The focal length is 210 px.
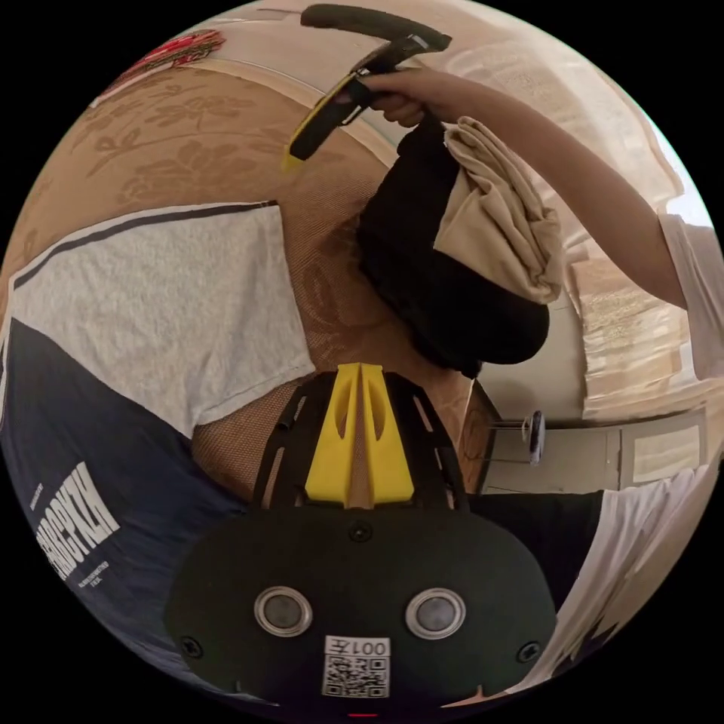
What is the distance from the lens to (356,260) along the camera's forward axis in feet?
0.858
